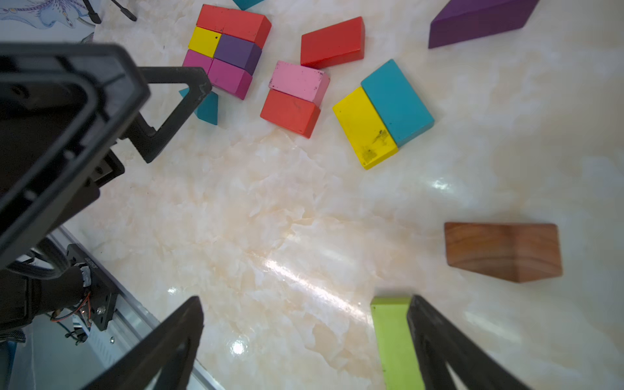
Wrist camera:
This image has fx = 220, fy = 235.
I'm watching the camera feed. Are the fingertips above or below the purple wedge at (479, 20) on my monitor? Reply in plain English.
In the image, the fingertips are below the purple wedge at (479, 20).
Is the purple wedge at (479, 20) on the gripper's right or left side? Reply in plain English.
The side of the gripper that the purple wedge at (479, 20) is on is the right.
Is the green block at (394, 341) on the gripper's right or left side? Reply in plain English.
The side of the gripper that the green block at (394, 341) is on is the right.
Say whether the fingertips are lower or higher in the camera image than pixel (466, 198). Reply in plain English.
The fingertips are lower in the camera image.
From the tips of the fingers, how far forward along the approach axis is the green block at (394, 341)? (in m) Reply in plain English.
For the fingertips to be even with the green block at (394, 341), the arm must advance 0.03m.
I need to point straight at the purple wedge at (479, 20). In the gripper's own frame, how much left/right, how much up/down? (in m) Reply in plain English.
Aligning the claw with the purple wedge at (479, 20) in gripper coordinates takes 0.12m to the right and 0.12m up.
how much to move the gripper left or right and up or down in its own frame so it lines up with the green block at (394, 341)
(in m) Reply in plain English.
To line the gripper up with the green block at (394, 341) in its own frame, it should move 0.06m to the right and 0.08m down.
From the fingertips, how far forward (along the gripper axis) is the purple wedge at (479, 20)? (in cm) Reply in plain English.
To be level with the purple wedge at (479, 20), the gripper must still advance 12cm.
